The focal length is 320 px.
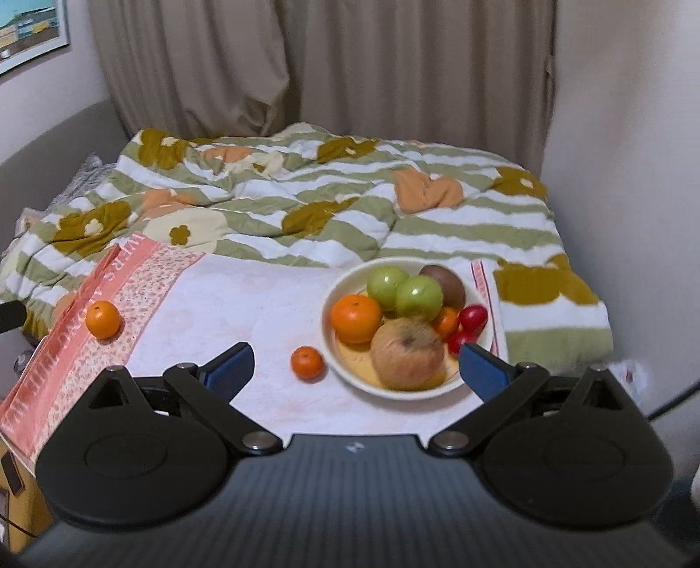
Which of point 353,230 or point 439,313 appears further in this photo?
point 353,230

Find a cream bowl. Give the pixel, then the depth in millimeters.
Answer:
(334, 301), 394 millimeters

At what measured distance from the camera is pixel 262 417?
30.8cm

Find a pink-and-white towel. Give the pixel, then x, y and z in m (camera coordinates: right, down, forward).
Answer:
(245,301), at (-0.147, 0.044, 0.429)

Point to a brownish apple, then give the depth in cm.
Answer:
(406,354), 28.7 cm

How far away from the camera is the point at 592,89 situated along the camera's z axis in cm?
70.3

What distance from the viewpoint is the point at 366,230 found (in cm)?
79.1

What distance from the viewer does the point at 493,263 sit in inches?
26.22

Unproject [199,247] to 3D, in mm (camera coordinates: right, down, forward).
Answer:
(-417, -59, 816)

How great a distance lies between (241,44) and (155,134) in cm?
51.0

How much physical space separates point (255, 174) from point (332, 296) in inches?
29.68

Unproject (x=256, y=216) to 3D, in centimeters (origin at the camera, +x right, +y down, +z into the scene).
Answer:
(-27.4, -14.8, 88.9)

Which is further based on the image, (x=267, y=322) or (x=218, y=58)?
(x=218, y=58)

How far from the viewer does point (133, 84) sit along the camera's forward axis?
3.962 ft

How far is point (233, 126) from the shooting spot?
1.336 meters

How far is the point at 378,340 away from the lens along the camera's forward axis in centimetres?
30.7

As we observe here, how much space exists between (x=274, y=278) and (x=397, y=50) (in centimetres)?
115.7

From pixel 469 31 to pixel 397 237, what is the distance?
0.945 meters

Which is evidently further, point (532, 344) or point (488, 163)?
point (488, 163)

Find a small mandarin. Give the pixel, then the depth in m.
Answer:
(307,362), 0.331 m

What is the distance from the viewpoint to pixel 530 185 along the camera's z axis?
3.263 feet
